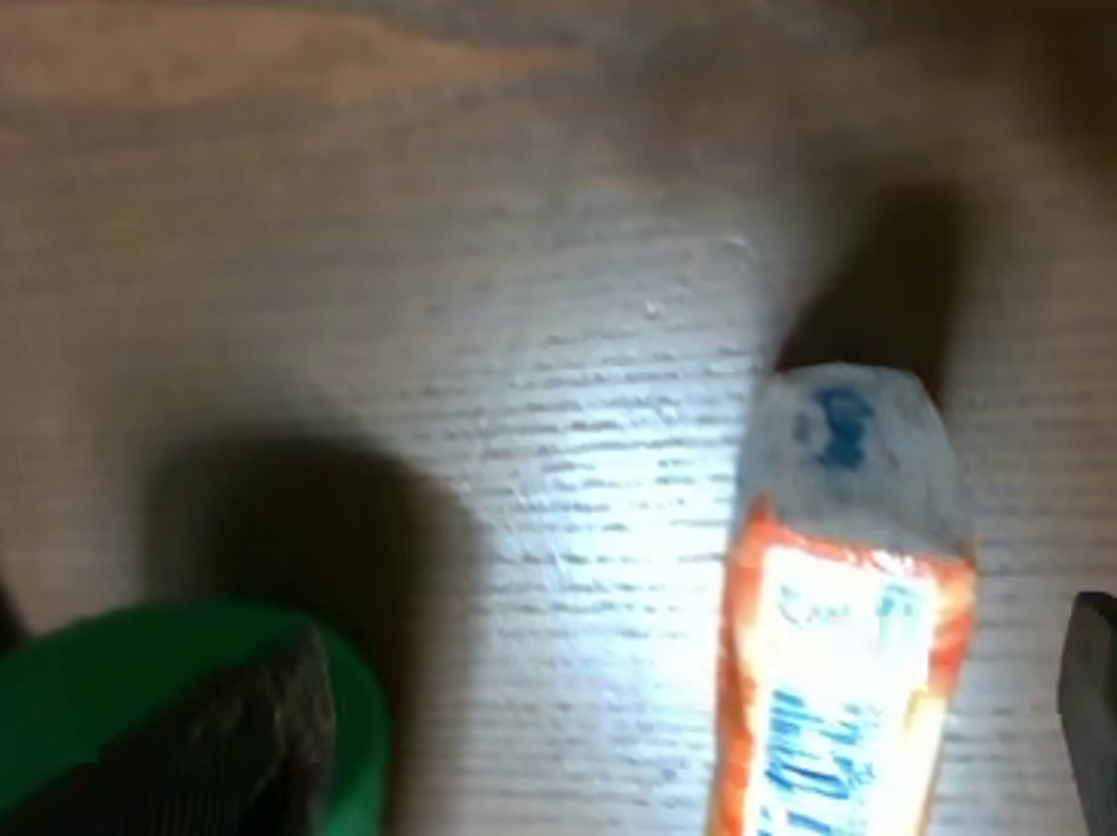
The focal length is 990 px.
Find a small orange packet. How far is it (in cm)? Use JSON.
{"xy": [849, 565], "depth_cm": 10.5}
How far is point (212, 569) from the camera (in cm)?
18.7
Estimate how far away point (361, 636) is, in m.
0.186
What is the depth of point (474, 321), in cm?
16.2
